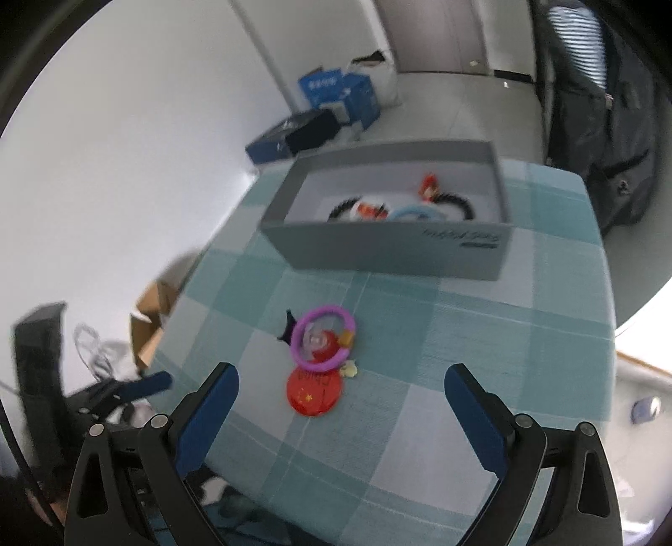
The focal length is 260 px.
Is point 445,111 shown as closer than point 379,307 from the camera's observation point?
No

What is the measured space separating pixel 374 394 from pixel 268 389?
0.086m

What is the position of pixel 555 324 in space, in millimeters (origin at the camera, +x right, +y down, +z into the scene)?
(152, 23, 138)

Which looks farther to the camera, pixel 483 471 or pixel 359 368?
pixel 359 368

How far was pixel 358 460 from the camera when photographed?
145 millimetres

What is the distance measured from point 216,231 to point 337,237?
0.991m

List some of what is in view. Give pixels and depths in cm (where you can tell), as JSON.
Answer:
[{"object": "red round badge", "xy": [315, 390], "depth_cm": 17.3}, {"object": "purple bangle", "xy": [323, 337]}, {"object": "red charm", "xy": [428, 184], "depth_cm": 20.9}, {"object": "light blue ring", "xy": [416, 211]}]

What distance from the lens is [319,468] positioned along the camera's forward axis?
14.9 cm

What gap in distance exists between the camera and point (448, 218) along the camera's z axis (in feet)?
0.682

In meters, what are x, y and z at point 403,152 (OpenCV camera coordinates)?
(0.053, -0.122, 0.199)

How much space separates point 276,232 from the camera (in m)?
0.192

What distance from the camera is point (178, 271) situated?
0.887 m

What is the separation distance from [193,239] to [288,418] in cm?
97.6

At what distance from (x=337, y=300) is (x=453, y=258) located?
3.84 inches

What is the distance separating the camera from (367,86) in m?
1.056

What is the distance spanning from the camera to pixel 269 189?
0.331 metres

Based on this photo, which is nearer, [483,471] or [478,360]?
[483,471]

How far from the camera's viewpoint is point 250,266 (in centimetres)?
26.5
